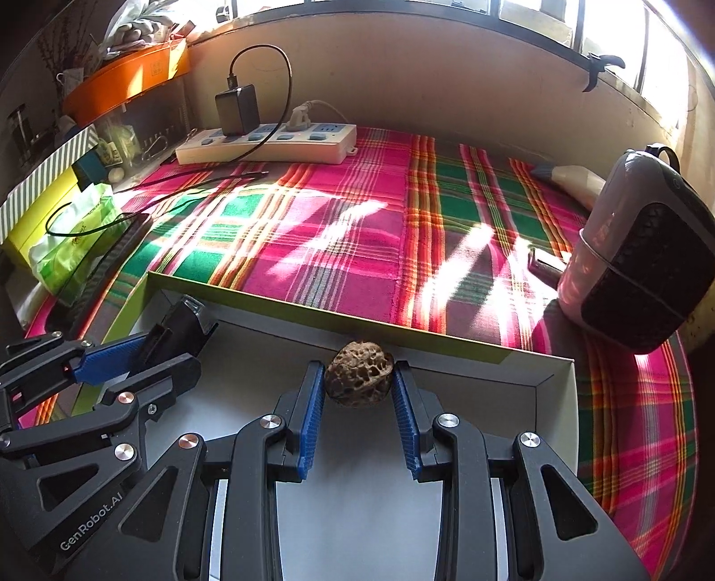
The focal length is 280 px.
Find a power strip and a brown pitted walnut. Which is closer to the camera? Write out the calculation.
Power strip: pixel (324, 142), depth ≈ 25.5 cm
Brown pitted walnut: pixel (358, 374), depth ≈ 10.4 cm
Comparison: 10.4 < 25.5
Closer to the camera: brown pitted walnut
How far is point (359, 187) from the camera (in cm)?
24.1
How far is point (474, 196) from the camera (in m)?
0.24
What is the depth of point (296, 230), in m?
0.20
